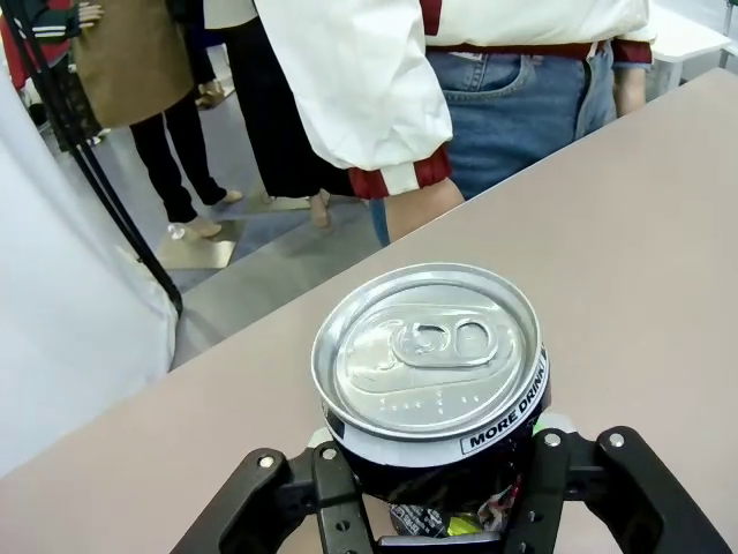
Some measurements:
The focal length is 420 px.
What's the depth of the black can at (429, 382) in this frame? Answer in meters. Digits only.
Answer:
0.099
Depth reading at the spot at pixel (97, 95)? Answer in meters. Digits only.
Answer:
1.033
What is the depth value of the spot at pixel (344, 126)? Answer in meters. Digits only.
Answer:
0.329
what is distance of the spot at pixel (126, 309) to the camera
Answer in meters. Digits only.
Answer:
1.074
